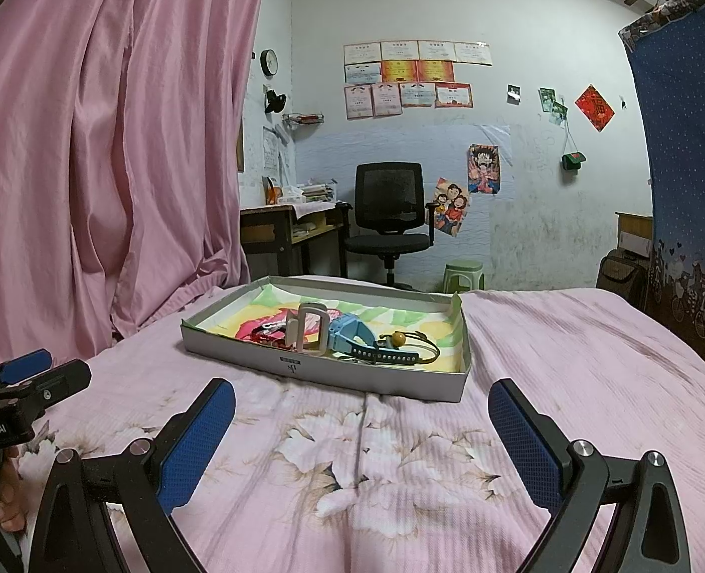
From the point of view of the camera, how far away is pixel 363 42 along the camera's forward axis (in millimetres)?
1873

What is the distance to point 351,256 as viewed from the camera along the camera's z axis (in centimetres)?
233.4

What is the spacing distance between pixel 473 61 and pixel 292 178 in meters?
1.69

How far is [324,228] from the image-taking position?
5.579ft

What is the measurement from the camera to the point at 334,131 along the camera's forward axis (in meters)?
2.11

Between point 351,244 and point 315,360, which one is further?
point 351,244

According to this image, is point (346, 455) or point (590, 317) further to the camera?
point (590, 317)

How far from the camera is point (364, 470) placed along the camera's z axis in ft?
0.64

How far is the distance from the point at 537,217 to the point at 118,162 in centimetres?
245.1

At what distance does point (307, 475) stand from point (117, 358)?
31.1cm

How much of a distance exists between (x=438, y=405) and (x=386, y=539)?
159mm

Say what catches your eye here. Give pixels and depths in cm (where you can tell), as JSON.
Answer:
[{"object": "watch", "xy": [357, 339]}, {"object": "curtain", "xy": [106, 131]}, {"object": "bed", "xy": [532, 347], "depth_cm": 36.3}, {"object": "tray", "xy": [367, 382], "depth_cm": 29.8}]

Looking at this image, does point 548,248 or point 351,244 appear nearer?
point 351,244

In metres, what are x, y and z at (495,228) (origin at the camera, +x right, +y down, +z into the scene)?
(1.053, -0.434, 2.087)

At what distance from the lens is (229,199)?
1079 mm

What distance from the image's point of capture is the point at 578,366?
0.30 meters

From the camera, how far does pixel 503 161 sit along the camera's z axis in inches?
76.58

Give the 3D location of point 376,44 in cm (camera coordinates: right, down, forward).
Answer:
(17.7, -189.0, 186.3)
